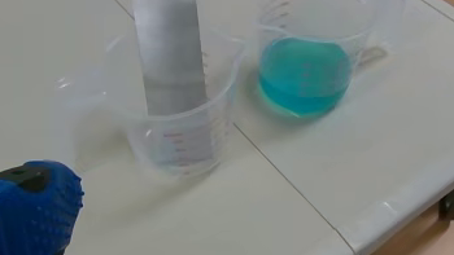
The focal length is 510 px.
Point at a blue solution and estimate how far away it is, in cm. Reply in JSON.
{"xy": [304, 74], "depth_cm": 39.5}
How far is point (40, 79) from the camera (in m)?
0.447
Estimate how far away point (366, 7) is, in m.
0.423
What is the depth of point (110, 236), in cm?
35.5
